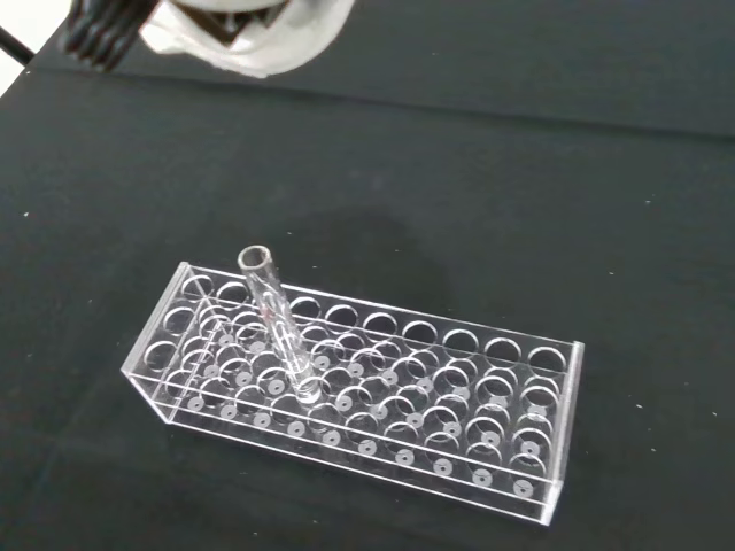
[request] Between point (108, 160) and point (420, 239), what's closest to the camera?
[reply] point (420, 239)
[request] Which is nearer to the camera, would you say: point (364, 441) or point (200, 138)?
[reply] point (364, 441)
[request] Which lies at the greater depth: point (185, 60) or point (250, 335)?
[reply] point (185, 60)
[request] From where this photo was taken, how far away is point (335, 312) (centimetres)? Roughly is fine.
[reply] 48
